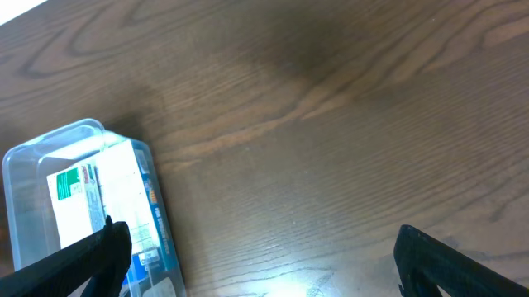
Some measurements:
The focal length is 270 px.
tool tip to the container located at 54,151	33.8 centimetres
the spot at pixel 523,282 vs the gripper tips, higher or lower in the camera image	lower
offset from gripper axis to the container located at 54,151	left by 25.2 centimetres, down by 6.6 centimetres
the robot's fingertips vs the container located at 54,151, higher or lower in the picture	lower
